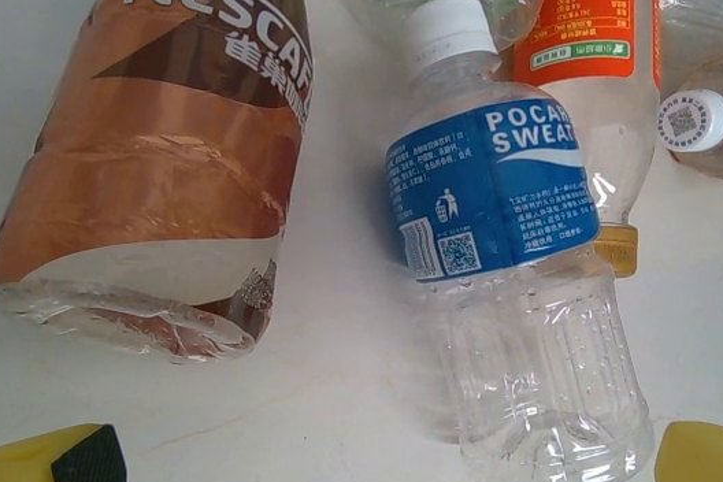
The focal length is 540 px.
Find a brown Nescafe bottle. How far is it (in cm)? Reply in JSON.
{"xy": [141, 230], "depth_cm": 9.6}
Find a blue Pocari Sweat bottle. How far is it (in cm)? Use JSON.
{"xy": [495, 210], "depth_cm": 15.5}
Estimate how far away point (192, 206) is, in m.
0.102
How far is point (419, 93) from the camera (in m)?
0.178
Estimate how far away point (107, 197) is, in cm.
9.7
